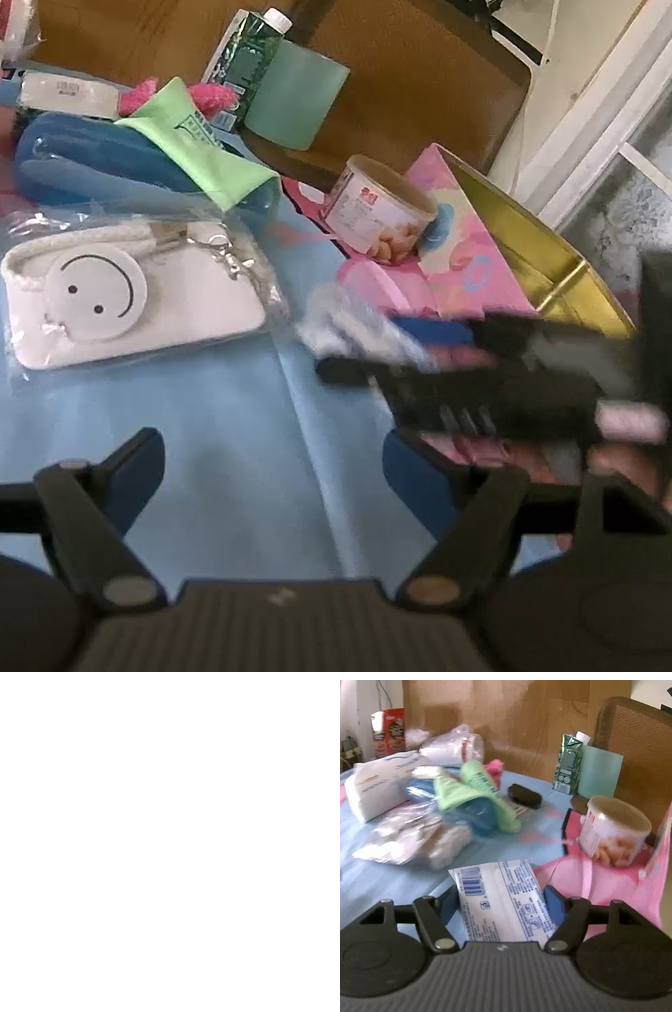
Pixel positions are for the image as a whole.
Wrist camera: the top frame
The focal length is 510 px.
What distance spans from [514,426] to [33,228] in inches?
9.10

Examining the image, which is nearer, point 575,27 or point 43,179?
point 43,179

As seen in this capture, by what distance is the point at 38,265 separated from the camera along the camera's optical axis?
182 millimetres

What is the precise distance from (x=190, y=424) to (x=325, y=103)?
1.268 feet

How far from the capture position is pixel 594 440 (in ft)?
0.62

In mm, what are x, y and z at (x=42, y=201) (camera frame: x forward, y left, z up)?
(221, 147, 68)

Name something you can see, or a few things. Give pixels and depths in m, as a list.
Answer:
- green cloth (199, 149): 0.238 m
- bagged white smiley pouch (130, 301): 0.187 m
- pink box (468, 258): 0.380 m

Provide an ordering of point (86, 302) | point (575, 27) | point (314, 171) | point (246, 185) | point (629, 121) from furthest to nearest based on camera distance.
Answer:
point (629, 121), point (575, 27), point (314, 171), point (246, 185), point (86, 302)

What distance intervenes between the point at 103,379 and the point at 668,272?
22.3 cm

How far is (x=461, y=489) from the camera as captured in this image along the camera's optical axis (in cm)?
10.5

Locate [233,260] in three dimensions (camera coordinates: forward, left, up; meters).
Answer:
(0.228, 0.046, 0.034)

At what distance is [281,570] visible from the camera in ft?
0.56

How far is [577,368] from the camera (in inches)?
8.53

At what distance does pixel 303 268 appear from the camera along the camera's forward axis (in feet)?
1.06

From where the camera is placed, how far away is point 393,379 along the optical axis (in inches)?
8.69

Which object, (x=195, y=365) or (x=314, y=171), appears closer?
(x=195, y=365)

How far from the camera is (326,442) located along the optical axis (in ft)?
0.75

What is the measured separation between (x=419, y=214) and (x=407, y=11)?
0.914 feet
